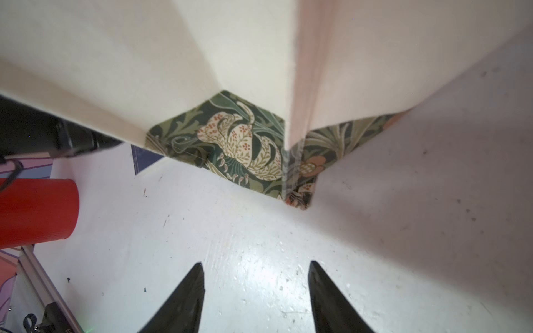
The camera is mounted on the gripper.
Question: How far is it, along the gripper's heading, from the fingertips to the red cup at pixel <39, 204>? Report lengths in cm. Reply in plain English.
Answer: Only counting the approach direction, the red cup at pixel <39, 204> is forward of the fingertip plane by 17.0 cm.

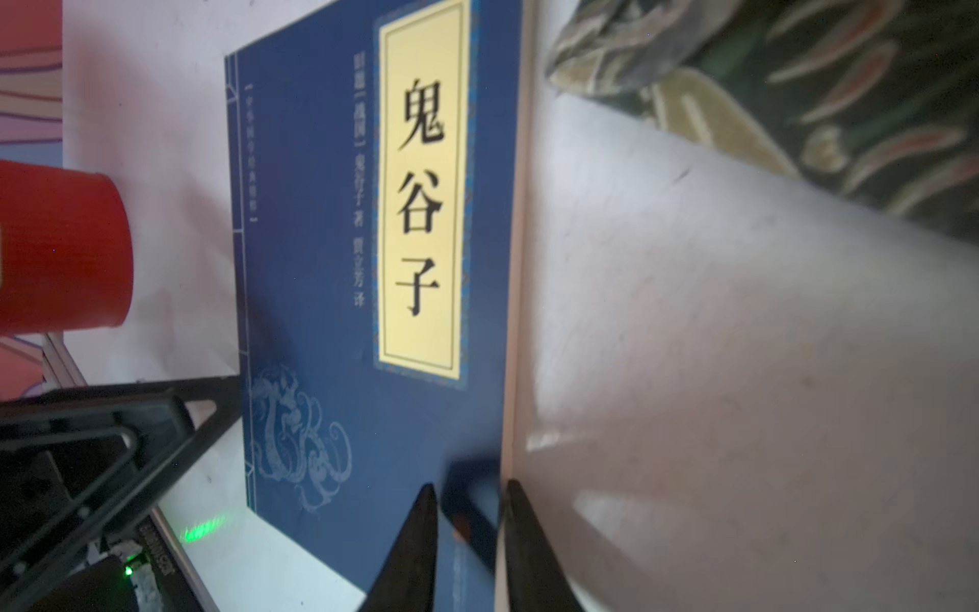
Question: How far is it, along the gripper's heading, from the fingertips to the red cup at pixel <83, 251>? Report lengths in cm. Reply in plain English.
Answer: Only counting the approach direction, the red cup at pixel <83, 251> is forward of the fingertip plane by 13.4 cm.

